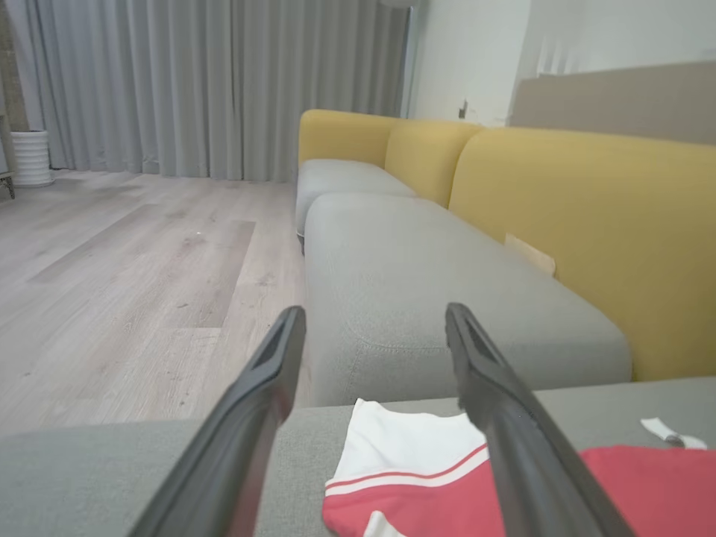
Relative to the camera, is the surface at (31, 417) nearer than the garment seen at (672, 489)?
No.
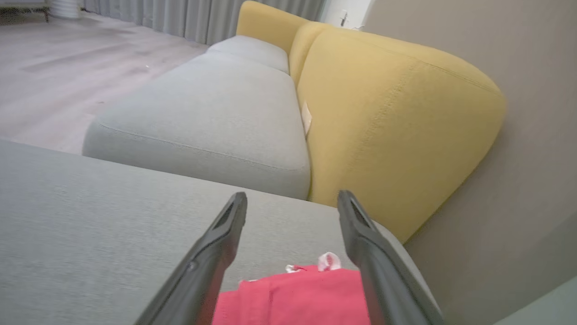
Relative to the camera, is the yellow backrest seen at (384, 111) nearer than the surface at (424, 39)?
Yes.
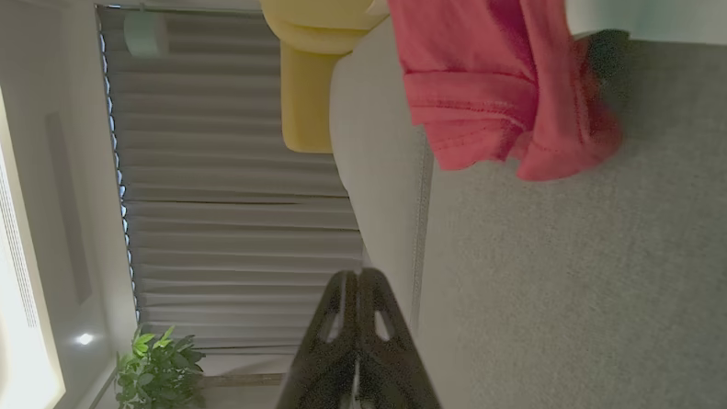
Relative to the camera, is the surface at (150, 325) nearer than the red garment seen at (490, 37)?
No.
